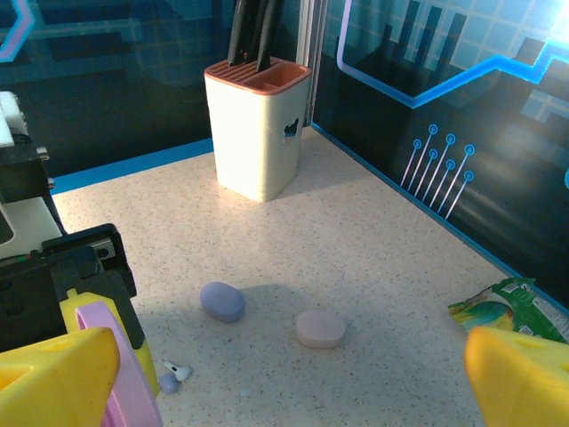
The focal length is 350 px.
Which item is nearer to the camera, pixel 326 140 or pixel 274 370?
pixel 274 370

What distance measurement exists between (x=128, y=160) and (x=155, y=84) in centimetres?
15.7

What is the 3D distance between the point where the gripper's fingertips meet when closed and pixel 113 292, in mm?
97

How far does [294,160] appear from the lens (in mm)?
632

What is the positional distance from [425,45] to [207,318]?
0.54 m

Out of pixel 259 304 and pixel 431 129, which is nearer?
pixel 259 304

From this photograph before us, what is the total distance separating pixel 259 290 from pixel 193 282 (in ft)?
0.30

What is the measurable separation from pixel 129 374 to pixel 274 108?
0.44 metres

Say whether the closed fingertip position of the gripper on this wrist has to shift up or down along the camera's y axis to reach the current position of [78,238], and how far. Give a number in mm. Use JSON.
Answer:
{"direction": "up", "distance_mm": 24}

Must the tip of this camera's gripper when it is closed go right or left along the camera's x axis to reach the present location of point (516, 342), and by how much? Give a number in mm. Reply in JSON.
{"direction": "right", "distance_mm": 51}

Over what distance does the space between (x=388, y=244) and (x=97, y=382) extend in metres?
0.52

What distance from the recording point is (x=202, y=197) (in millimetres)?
612

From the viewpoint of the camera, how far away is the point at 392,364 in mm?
412

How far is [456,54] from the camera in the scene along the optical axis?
20.65 inches

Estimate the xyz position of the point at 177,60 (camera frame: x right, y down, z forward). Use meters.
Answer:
(-0.201, -0.292, 0.642)

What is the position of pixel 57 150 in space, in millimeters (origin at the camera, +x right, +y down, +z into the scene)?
(-411, -119, 621)

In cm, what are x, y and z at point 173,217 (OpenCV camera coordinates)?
(-18.4, 0.1, 57.1)

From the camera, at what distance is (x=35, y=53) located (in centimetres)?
51.9

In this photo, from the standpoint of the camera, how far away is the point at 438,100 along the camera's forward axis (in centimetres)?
57.2

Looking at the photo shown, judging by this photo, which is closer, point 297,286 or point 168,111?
point 297,286

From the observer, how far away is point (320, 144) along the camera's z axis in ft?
2.54

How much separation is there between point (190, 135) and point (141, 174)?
0.16 metres

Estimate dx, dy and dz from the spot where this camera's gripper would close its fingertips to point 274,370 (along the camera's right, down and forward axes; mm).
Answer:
(-15, 141, 304)

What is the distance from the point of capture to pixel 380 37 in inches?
24.70

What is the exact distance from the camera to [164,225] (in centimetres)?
55.5

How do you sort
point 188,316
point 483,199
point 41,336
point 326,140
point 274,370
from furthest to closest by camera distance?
point 326,140, point 483,199, point 188,316, point 274,370, point 41,336

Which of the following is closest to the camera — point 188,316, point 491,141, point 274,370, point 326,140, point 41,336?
point 41,336
